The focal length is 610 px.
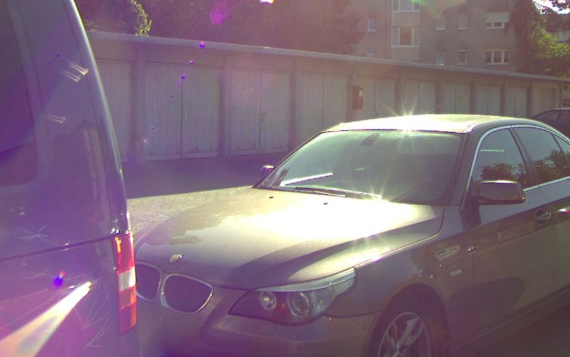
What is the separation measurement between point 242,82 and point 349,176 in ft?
36.8

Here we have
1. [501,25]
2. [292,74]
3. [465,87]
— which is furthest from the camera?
[501,25]

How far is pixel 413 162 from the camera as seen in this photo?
17.5 ft

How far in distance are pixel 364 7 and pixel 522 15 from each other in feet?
39.2

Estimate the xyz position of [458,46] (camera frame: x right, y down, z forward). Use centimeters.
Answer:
(1305, -987, 4999)

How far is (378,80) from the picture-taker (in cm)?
2120

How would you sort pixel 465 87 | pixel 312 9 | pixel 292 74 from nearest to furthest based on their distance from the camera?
pixel 292 74
pixel 465 87
pixel 312 9

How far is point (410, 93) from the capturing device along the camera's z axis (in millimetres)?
22786

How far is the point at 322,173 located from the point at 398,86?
1745cm

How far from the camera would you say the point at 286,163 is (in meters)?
4.92

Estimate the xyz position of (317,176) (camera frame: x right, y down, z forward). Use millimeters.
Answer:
(242, -23, 5082)

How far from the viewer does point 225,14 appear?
1173 inches

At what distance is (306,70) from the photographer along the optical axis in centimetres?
1833

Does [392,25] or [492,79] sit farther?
[392,25]

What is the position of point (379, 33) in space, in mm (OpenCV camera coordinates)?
(7407, -11181, 50664)

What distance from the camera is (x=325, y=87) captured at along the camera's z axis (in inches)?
751

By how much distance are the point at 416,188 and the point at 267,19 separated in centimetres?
2390

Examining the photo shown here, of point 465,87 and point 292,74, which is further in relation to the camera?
point 465,87

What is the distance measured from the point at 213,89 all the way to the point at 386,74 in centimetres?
803

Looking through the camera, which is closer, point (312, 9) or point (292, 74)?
point (292, 74)

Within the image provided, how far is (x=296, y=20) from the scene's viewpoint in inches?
1275

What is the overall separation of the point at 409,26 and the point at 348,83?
38.2 metres

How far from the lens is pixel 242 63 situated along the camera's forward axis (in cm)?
1615
